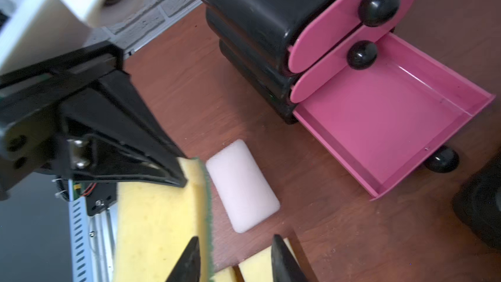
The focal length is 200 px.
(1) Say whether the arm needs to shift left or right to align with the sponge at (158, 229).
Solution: Easy: left.
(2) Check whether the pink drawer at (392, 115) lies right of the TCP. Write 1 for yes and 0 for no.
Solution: 1
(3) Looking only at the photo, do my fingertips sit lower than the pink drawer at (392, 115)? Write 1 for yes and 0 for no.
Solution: 1.
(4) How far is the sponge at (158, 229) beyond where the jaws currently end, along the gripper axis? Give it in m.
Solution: Around 0.029 m forward.
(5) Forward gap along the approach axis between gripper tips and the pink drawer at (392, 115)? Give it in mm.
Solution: 198 mm more.
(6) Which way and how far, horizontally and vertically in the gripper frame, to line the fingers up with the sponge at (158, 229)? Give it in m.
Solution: Shift 0.054 m left and 0.024 m down.
